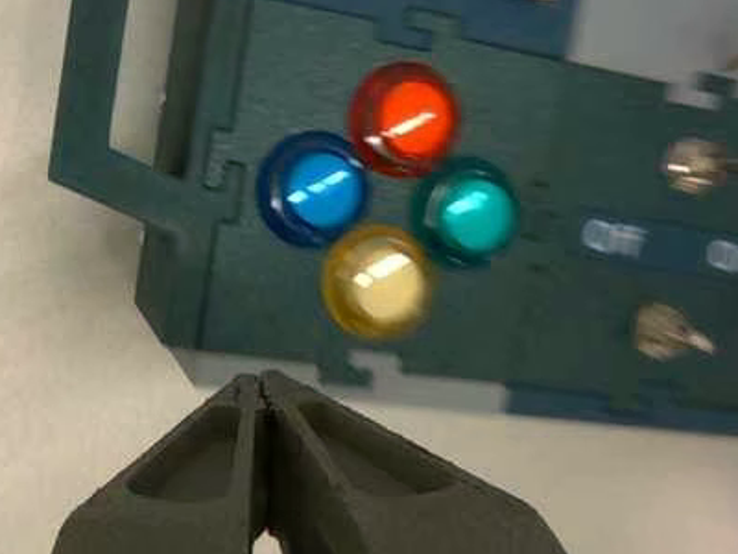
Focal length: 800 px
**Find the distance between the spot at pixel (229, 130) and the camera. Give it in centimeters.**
22.7 cm

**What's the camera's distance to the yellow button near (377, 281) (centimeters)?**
24.4 cm

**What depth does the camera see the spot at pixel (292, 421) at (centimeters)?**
11.2 cm

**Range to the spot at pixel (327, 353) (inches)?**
9.7 in

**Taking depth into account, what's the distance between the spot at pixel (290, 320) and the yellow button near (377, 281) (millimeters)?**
28 mm

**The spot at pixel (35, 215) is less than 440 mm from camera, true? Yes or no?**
Yes

